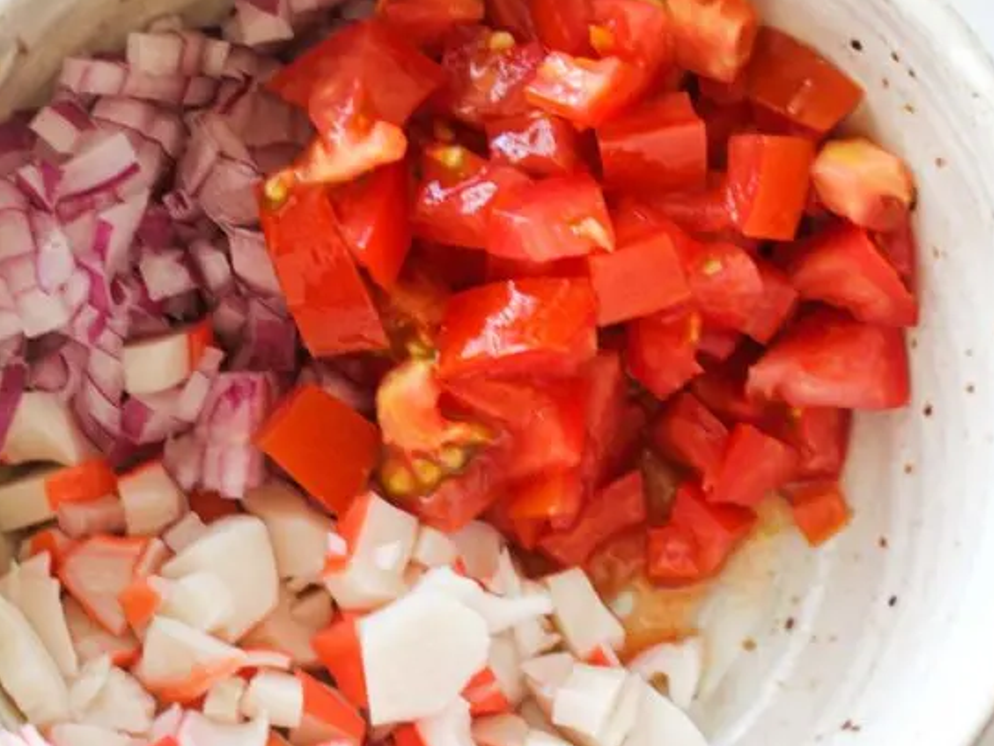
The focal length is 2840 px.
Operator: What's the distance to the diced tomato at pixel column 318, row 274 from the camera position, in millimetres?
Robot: About 370 millimetres
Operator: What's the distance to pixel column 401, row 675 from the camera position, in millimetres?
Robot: About 367 millimetres
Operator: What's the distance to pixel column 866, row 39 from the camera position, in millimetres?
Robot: About 361 millimetres
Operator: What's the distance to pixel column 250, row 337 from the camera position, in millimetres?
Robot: About 382 millimetres
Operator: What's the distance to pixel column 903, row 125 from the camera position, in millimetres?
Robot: About 365 millimetres
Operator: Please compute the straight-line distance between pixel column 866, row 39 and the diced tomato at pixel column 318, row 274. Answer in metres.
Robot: About 0.077 metres
